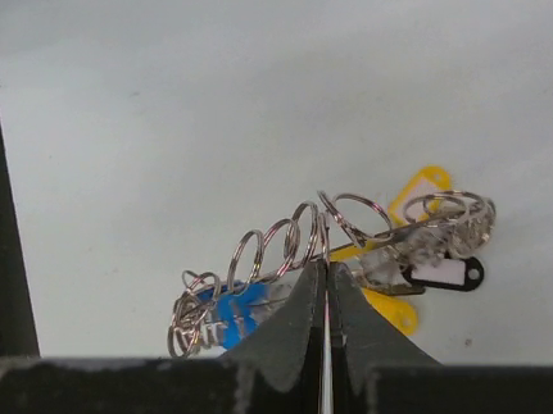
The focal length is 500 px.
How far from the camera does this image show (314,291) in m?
0.115

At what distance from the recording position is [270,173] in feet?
1.062

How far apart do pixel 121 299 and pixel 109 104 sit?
0.133 m

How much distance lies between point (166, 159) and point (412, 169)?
0.524 ft

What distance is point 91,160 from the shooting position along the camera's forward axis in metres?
0.348

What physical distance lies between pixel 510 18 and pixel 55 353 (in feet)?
1.189

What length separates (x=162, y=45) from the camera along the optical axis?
36.0 cm

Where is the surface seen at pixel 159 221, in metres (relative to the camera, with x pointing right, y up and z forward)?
(-0.073, -0.009, 0.329)

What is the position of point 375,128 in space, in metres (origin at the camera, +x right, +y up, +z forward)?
(0.064, 0.050, 0.319)

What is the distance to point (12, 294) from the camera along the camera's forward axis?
1.115ft

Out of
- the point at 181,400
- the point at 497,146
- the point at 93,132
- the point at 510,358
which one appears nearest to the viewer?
the point at 181,400

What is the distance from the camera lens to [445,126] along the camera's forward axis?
312mm

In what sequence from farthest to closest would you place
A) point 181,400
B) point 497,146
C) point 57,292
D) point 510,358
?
point 57,292
point 497,146
point 510,358
point 181,400

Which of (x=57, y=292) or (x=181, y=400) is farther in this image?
(x=57, y=292)

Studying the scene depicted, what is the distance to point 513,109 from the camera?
0.306 metres

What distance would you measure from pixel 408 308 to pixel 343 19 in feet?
0.649

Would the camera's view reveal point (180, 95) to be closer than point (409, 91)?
No

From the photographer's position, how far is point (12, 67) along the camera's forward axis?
0.377 metres

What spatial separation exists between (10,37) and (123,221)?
16.8cm

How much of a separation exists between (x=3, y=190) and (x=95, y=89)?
0.093 metres

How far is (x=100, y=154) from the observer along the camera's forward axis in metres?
0.348

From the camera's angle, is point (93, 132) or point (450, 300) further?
point (93, 132)

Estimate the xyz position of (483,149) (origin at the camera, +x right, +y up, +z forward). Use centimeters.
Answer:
(13.0, 3.6, 30.4)
